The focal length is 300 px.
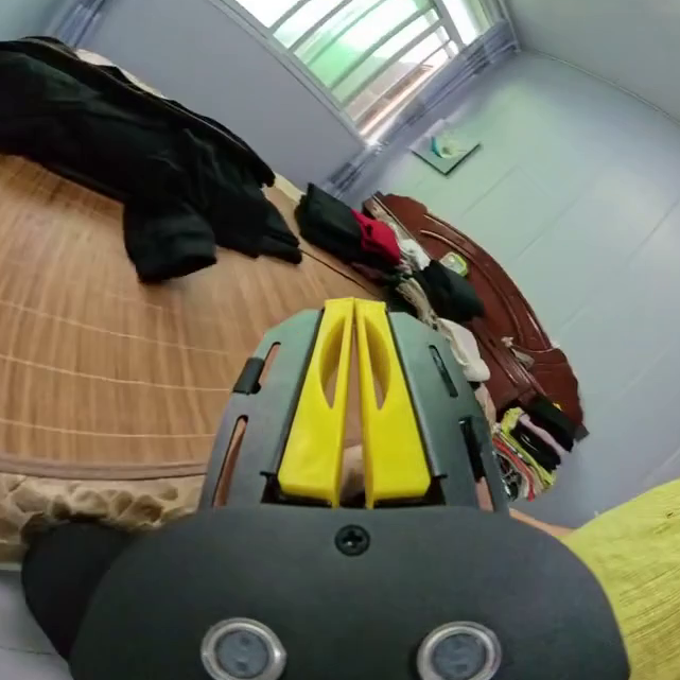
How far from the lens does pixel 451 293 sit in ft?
5.143

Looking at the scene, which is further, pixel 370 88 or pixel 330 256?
pixel 370 88

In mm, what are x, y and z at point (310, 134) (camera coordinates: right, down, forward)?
(-304, -1961, 2421)

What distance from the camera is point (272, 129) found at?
2.235 m

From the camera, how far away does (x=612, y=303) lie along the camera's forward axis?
1.637 m

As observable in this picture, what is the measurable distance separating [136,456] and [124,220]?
0.416 m

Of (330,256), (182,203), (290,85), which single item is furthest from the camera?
(290,85)

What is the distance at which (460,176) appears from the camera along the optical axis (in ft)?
8.236

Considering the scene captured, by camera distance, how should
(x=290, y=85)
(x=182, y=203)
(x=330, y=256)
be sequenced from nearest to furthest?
1. (x=182, y=203)
2. (x=330, y=256)
3. (x=290, y=85)

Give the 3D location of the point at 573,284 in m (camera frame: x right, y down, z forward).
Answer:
(1.794, -0.381, 1.834)

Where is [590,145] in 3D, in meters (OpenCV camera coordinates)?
(2.320, -1.724, 1.745)

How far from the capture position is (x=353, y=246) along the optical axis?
1483 mm

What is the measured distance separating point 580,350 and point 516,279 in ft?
2.507

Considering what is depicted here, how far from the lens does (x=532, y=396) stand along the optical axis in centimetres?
173.8

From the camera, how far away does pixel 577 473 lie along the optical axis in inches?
65.88

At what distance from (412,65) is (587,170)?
2157 millimetres

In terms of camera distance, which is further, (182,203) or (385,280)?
(385,280)

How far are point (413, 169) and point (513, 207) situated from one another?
123.1 cm

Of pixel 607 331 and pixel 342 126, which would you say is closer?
pixel 607 331

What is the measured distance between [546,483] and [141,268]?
1.970 m

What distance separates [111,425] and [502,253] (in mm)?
2647

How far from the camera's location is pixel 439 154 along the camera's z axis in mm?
2685

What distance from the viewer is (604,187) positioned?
1.684m
